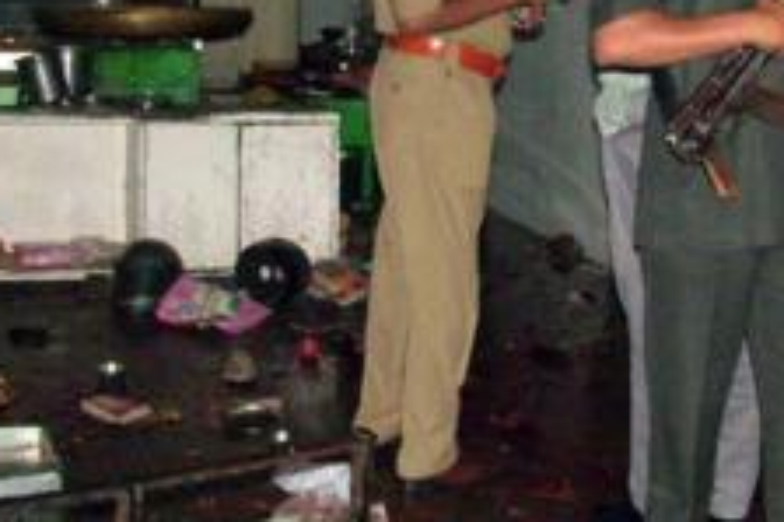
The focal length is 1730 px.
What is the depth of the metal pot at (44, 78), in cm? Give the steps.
Edge pixels: (36, 50), (61, 106)
True size ≈ 32.5 cm
Size in the image = √((61 − 36)² + (106 − 50)²) = 61 px
Distance = focal length × true size ÷ size in the image = 1730 × 32.5 ÷ 61 = 921.7 cm
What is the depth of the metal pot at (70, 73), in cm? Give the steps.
Edge pixels: (71, 43), (77, 103)
True size ≈ 32.3 cm
Size in the image = √((77 − 71)² + (103 − 43)²) = 60 px
Distance = focal length × true size ÷ size in the image = 1730 × 32.3 ÷ 60 = 931.3 cm
